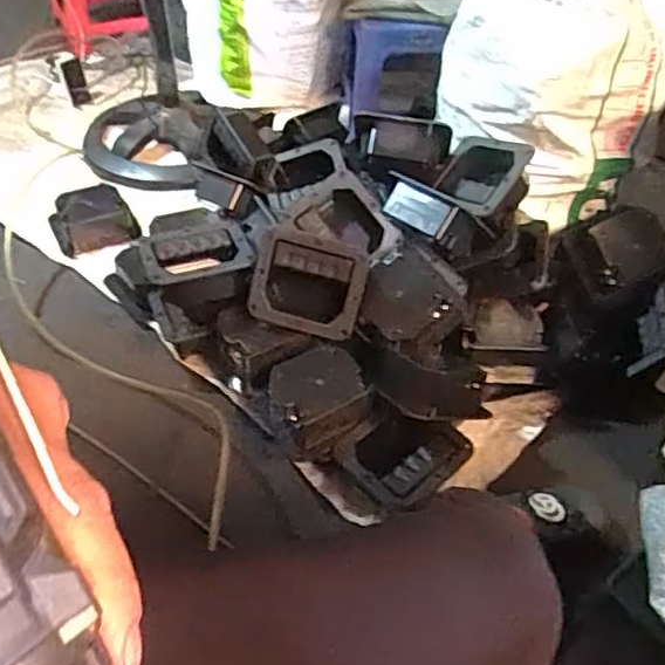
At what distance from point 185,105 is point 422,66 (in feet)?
1.710

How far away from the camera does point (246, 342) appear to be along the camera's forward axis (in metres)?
0.980

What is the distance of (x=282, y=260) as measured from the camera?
0.964 m

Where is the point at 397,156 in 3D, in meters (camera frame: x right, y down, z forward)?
(0.100, -0.268, 1.071)

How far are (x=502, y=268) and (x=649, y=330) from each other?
8.96 inches

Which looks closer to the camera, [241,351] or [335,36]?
[241,351]

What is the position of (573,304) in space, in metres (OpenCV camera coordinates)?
(0.370, -0.043, 1.081)

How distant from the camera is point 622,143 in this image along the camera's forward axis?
43.74 inches

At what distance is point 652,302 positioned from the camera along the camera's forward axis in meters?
1.038

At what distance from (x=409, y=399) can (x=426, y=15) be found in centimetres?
92.7

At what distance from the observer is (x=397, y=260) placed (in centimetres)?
99.3

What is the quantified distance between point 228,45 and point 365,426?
1.042 m

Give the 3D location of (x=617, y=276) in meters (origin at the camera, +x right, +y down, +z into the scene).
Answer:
(0.436, -0.086, 1.072)

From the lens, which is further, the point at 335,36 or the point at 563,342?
the point at 335,36

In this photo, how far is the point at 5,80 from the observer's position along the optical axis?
1.832 meters

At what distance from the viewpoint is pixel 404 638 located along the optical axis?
1.252 feet

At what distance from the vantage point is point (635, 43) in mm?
1039

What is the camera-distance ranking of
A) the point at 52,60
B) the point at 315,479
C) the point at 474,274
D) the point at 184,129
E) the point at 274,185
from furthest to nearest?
the point at 52,60 → the point at 184,129 → the point at 274,185 → the point at 474,274 → the point at 315,479

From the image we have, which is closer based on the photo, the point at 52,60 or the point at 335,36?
the point at 335,36

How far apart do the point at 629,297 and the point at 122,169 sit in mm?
1006

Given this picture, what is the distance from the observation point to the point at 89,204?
138.0 centimetres

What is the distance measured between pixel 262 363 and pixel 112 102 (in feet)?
3.434

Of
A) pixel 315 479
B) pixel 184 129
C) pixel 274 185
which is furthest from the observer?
pixel 184 129
